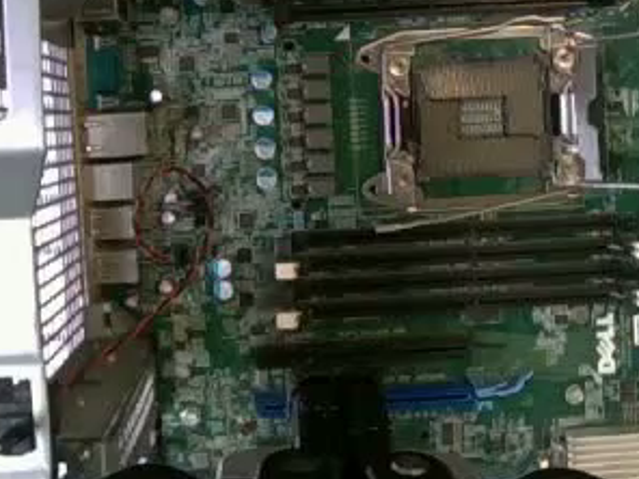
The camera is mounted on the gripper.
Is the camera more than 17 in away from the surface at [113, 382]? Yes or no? No
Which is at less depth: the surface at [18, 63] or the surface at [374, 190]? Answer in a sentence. I'd say the surface at [18, 63].
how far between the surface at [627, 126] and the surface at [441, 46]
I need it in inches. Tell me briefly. 3.4 in or so.
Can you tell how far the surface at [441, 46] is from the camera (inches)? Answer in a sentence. That's 14.0 in.
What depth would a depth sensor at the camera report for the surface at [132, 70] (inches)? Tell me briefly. Roughly 13.7 in.
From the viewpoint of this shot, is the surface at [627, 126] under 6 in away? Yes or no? No
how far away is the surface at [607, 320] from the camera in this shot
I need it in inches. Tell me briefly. Approximately 14.7 in.
